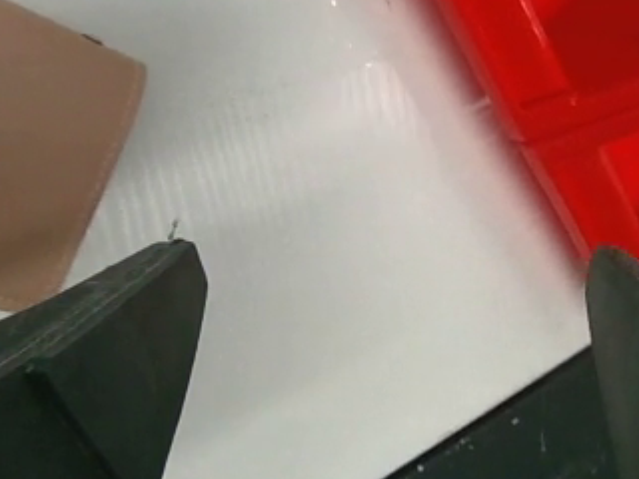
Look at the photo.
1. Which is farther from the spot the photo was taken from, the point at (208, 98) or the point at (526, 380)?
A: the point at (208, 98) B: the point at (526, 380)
B
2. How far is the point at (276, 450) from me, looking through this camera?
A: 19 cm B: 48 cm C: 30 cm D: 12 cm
C
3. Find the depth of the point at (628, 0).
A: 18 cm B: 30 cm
B
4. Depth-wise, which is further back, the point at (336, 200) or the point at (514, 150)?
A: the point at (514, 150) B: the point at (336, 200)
A
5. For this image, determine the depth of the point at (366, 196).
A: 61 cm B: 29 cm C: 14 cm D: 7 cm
B
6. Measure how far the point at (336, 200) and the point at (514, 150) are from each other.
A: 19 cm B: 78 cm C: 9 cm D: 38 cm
C
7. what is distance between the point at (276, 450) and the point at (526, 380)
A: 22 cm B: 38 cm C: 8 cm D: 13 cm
D
